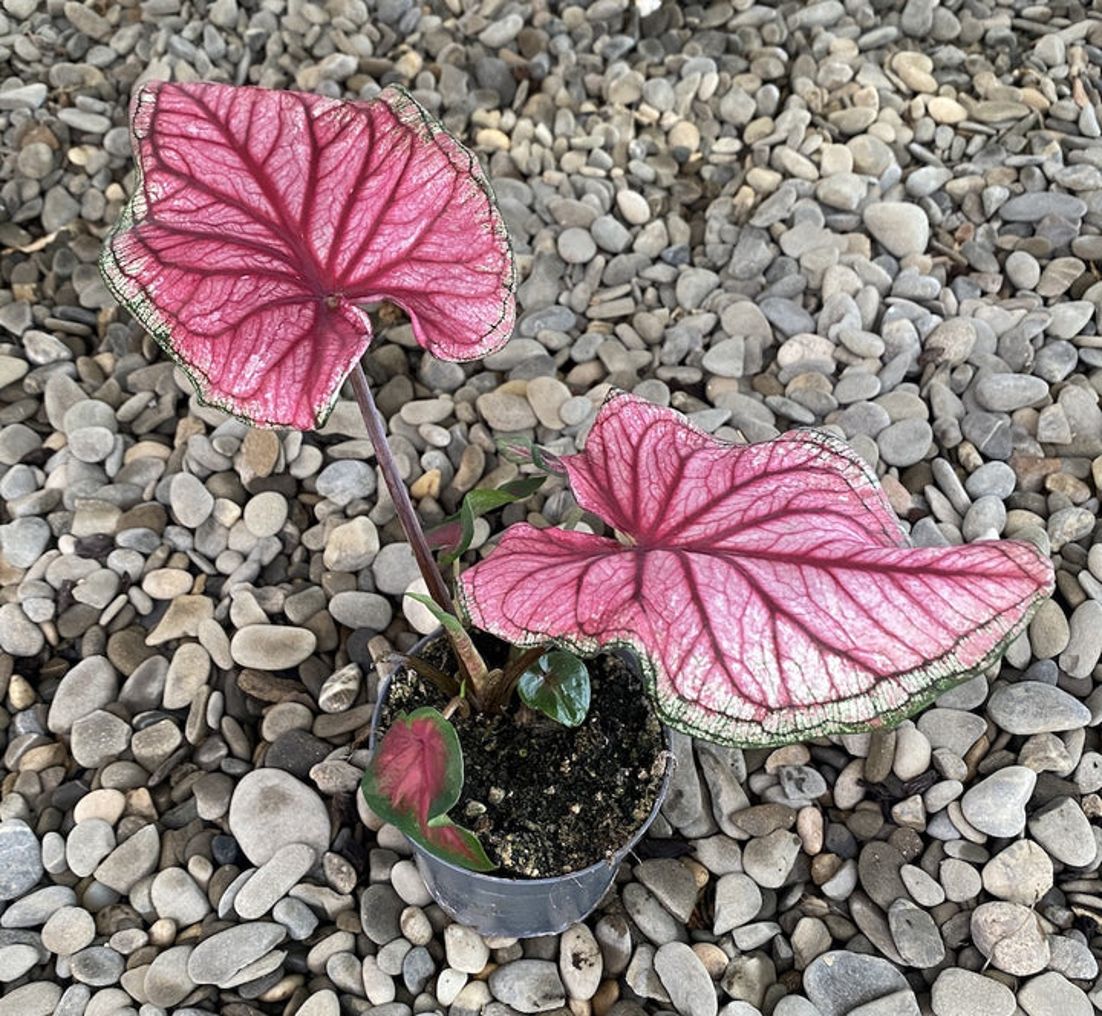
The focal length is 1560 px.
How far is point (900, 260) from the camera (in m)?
0.930
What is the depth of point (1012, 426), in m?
0.842
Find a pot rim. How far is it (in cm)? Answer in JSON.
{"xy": [545, 879], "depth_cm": 63.1}
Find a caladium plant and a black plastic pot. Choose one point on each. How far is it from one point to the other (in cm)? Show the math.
Caladium plant: at (675, 504), depth ~ 58.9 cm
Black plastic pot: at (516, 892), depth ~ 64.1 cm
Gap in the image plane ~ 17.1 cm
Depth gap = 64.1 - 58.9 = 5.2 cm
Distance = sqrt(gap in the image plane**2 + depth gap**2) = sqrt(17.1**2 + 5.2**2) = 17.9 cm
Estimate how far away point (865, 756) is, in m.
0.742
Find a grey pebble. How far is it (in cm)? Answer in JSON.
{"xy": [276, 814], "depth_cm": 72.4}
